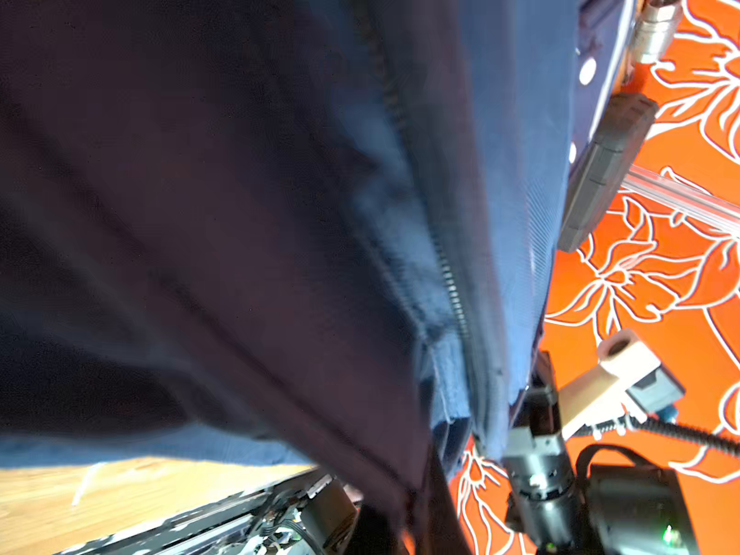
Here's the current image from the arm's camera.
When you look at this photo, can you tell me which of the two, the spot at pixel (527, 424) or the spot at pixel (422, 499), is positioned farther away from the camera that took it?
the spot at pixel (527, 424)
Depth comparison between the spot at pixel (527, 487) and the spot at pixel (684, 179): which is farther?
the spot at pixel (684, 179)
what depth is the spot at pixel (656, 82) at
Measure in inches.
17.5 inches
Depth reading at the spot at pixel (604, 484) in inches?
8.9 inches
